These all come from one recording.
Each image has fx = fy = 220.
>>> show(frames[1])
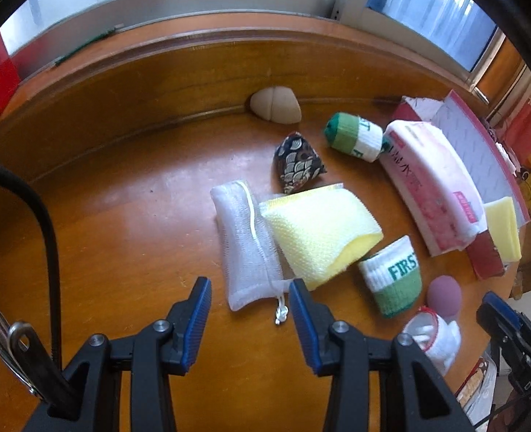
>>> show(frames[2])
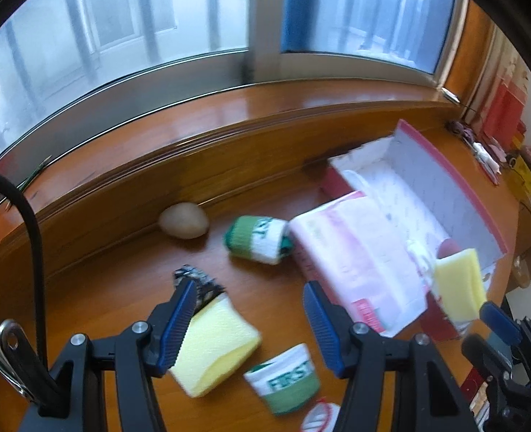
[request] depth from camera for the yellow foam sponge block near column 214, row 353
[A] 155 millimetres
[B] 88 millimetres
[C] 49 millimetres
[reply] A
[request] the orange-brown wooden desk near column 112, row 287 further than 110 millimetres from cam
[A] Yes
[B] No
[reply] A
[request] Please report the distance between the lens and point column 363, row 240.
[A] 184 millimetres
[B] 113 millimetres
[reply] A
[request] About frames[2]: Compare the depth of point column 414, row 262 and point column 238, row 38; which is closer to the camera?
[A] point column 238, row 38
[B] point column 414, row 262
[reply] B
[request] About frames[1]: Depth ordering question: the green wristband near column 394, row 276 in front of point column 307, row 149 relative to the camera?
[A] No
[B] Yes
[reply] B
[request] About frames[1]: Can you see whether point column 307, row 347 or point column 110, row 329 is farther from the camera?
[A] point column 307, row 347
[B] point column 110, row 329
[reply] B
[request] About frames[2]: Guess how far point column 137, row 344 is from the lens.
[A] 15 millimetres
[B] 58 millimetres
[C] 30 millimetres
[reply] B
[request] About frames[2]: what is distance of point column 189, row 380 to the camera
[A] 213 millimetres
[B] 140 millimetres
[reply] B
